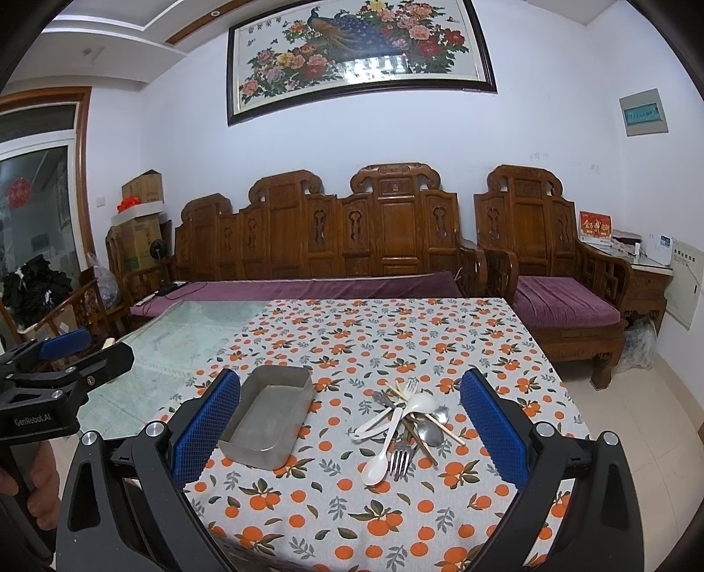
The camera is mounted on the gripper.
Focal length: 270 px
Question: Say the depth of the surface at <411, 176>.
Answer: Approx. 141.7 cm.

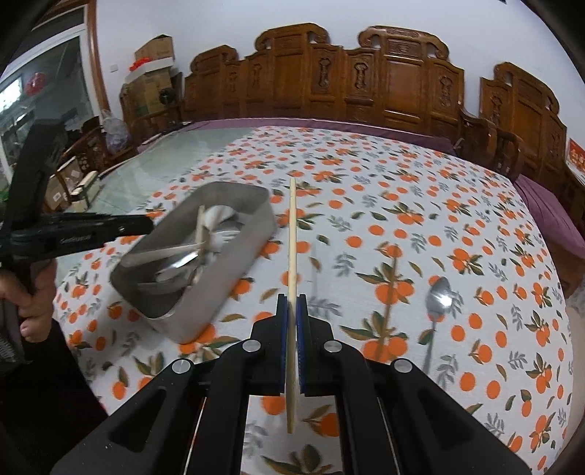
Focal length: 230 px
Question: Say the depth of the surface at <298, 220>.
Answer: Approx. 31.5 cm.

